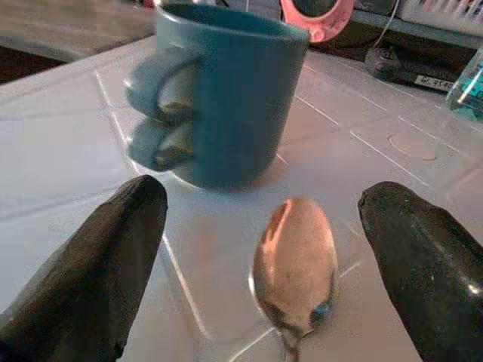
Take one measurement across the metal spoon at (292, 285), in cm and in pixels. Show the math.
Physical size ~ 6.8 cm
Edges: (283, 341), (307, 197)
Size in pixels = sqrt((307 - 283)**2 + (341 - 197)**2) = 146 px
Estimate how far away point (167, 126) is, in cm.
14.1
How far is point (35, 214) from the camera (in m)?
0.145
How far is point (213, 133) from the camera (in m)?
0.155
